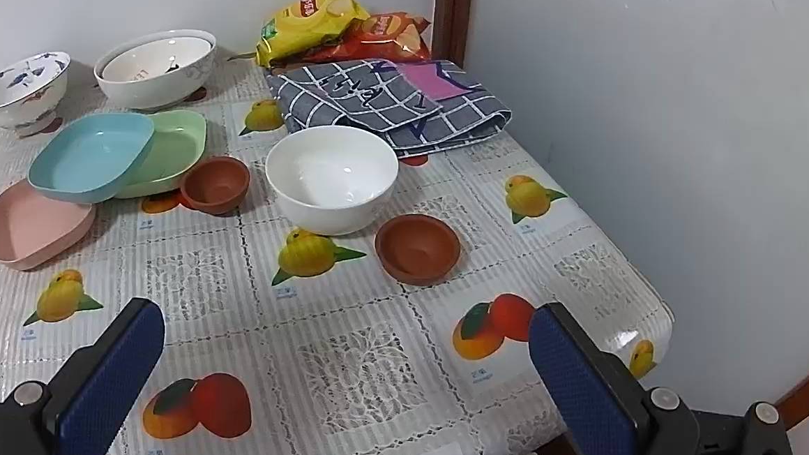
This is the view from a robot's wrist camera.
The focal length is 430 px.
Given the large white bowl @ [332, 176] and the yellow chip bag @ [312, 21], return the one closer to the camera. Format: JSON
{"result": "large white bowl"}
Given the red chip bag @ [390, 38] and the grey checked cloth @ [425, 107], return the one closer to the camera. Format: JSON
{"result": "grey checked cloth"}
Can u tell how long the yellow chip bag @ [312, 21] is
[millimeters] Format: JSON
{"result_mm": 167}
